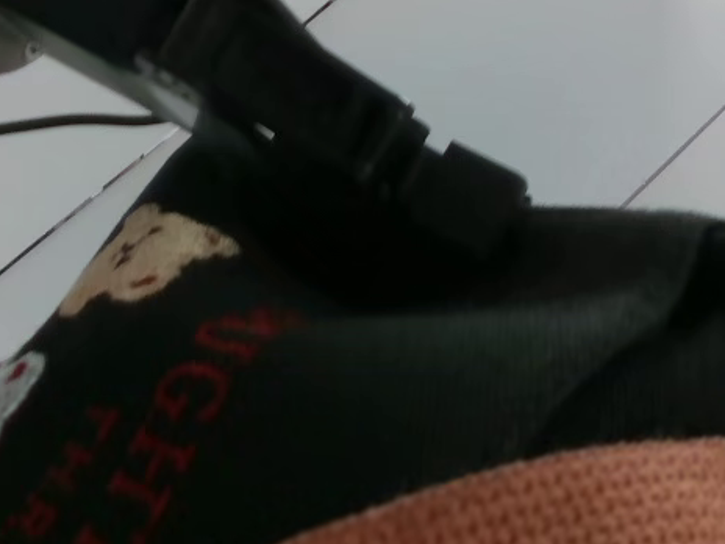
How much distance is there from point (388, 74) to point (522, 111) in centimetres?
12.9

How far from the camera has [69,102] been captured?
804 millimetres

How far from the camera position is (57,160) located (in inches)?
32.25

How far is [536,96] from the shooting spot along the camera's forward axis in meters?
0.749

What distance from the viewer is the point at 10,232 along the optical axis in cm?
82.3

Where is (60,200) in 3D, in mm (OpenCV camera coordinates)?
(-267, -63, 836)

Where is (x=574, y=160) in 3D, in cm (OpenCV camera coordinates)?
(15.7, -8.3, 70.5)

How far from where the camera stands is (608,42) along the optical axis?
30.03 inches

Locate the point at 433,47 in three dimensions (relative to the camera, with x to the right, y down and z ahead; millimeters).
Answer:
(61, -193, 812)

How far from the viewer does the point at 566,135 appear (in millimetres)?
720

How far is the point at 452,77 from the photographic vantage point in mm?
785

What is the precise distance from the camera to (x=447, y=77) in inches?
30.97

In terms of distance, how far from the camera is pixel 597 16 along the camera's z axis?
0.783m
